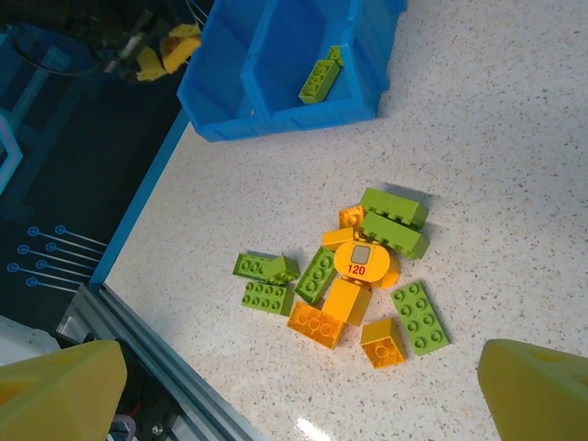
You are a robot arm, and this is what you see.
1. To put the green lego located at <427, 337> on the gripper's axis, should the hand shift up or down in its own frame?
down
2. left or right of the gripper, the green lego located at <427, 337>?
right
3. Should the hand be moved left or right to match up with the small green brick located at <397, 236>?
right
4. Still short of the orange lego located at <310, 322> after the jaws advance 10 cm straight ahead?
yes
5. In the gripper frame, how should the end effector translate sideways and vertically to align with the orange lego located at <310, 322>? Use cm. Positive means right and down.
1.4, 19.3
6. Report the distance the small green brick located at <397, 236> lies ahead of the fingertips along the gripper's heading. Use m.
0.246
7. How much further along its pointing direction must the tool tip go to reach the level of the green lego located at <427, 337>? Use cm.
17.9
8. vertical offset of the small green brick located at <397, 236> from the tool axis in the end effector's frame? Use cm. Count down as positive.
9.6
